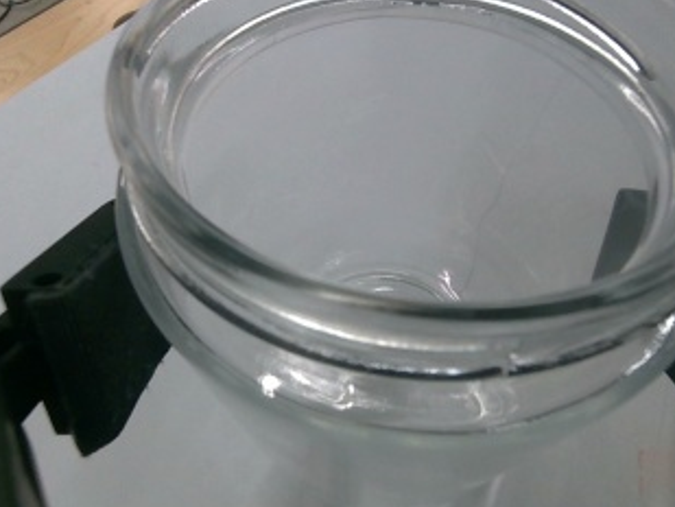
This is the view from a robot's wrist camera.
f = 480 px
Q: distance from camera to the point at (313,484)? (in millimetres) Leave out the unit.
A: 175
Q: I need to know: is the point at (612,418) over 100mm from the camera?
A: Yes
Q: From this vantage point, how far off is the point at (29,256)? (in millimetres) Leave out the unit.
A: 235
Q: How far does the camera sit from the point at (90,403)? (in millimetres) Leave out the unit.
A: 73
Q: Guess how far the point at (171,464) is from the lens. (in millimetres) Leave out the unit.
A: 182
